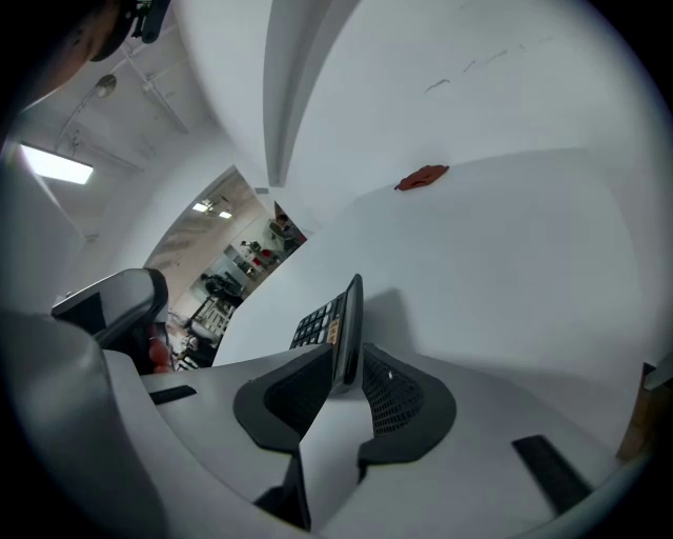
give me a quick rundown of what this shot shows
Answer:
A wrist-camera view of a gripper with dark textured fingers around a calculator-like keypad device, with a white surface, a small reddish-brown piece and a room in the background.
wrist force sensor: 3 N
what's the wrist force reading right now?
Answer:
The wrist force sensor reads 3 N.
Which of pixel (x=314, y=136) and the red scrap seen at (x=421, y=178) is at the greater distance from the camera?
Answer:
pixel (x=314, y=136)
Of pixel (x=226, y=142) and pixel (x=423, y=219), which one is farther from the camera?
Answer:
pixel (x=226, y=142)
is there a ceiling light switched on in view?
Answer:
yes, there is
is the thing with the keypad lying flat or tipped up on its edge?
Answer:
tipped up on its edge
Now find how far the red scrap seen at (x=421, y=178) is from pixel (x=329, y=214). In centimetres, please. Leave out the unit.
Answer:
112.7
